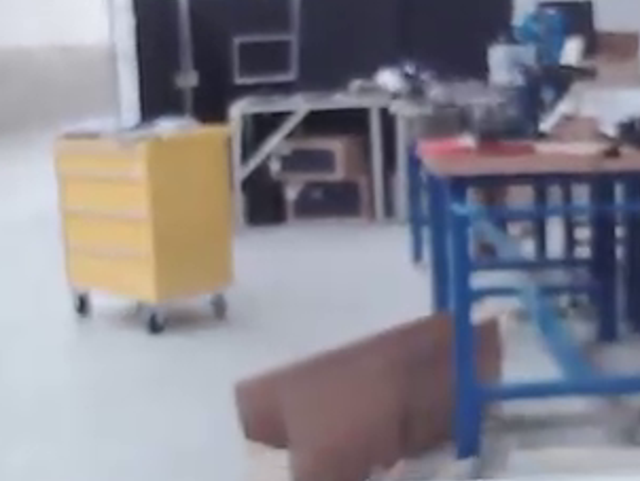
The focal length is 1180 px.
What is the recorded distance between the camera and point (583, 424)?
11.331 feet

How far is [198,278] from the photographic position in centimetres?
491.9

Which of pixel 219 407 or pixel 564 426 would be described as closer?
pixel 564 426

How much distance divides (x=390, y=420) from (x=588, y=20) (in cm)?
213.6

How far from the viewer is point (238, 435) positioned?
354.9 centimetres

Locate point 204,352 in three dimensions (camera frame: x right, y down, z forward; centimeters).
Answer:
(-44.7, 43.2, 450.4)

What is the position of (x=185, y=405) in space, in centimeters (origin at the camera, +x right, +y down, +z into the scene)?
(-44.9, 54.7, 385.0)

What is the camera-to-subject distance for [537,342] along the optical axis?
4.159 m

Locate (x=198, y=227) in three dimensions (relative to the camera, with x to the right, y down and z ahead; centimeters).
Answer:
(-51.0, -5.4, 488.9)

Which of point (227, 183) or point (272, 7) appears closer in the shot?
point (227, 183)

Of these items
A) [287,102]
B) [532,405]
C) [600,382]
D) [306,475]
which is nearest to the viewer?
[306,475]

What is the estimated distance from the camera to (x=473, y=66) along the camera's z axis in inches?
288.46

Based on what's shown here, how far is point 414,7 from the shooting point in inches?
290.46

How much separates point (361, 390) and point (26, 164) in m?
6.931

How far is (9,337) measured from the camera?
4.785m

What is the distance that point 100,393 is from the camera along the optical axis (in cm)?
401.9

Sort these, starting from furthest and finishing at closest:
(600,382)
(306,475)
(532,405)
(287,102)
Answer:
(287,102)
(532,405)
(600,382)
(306,475)

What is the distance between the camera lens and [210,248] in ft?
16.248

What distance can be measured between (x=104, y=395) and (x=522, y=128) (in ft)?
5.538

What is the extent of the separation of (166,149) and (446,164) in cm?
197.9

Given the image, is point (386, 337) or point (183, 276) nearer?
point (386, 337)

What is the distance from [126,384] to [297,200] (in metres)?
3.432

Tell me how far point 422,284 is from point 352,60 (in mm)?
2366
